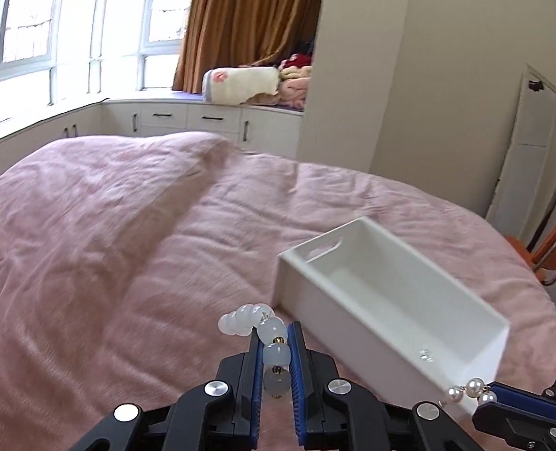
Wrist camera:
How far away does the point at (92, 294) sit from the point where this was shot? 12.1 in
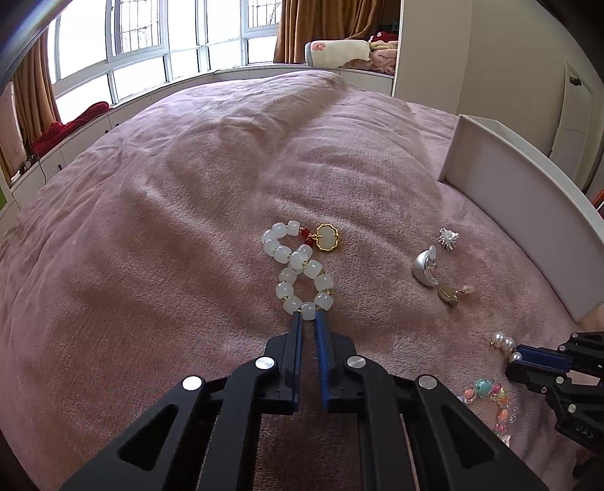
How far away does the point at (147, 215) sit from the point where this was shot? 5.5 in
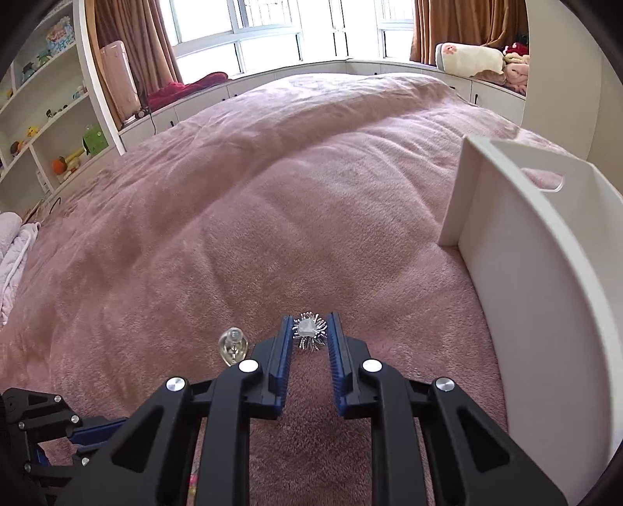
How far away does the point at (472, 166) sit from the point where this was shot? 4.5 in
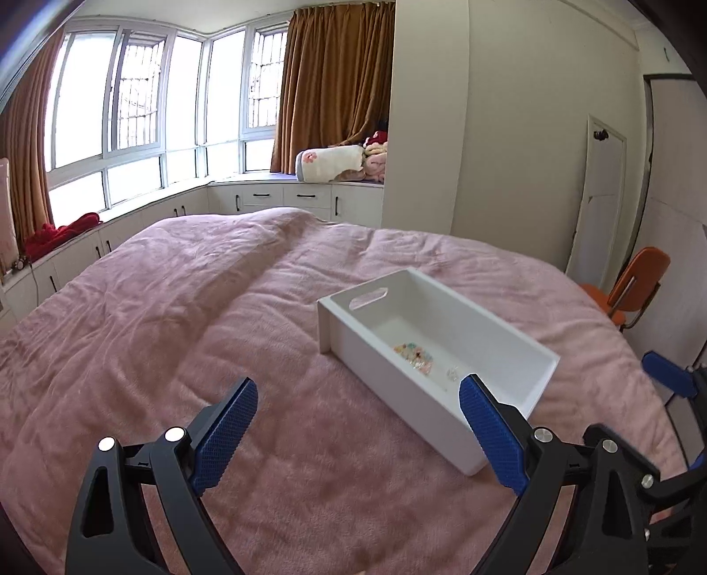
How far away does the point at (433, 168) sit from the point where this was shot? 47.4 in
